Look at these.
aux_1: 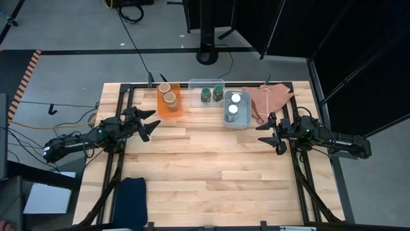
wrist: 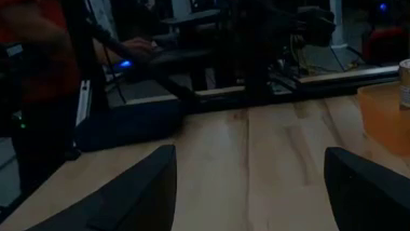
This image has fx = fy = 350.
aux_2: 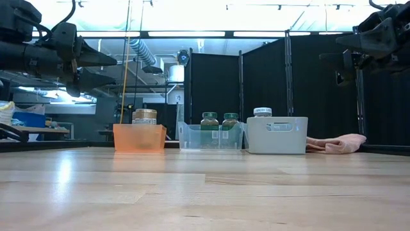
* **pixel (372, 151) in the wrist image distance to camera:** 19.4 inches
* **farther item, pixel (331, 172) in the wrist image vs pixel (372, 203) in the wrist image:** Pixel (331, 172) in the wrist image
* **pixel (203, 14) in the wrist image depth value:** 48.6 inches
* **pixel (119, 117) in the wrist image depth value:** 29.3 inches
